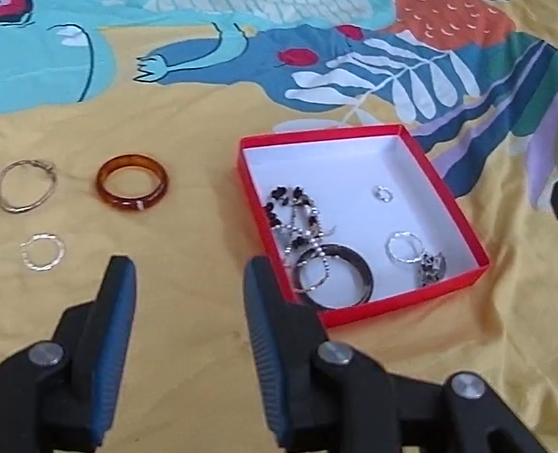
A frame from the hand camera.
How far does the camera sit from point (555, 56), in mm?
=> 592 millimetres
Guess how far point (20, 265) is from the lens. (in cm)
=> 36.0 centimetres
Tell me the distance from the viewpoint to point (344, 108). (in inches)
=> 22.7 inches
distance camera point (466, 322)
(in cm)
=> 39.9 centimetres
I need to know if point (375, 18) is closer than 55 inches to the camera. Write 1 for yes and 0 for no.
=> 1
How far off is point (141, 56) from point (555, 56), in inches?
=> 25.9 inches
